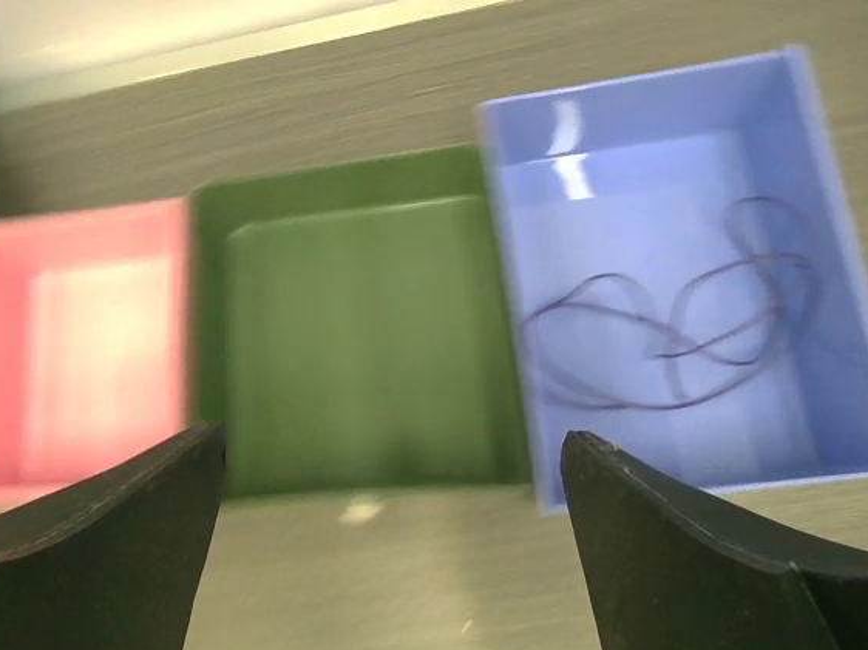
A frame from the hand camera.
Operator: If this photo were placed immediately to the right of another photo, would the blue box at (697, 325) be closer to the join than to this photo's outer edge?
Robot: no
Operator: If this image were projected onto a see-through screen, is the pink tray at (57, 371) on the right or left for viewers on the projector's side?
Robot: left
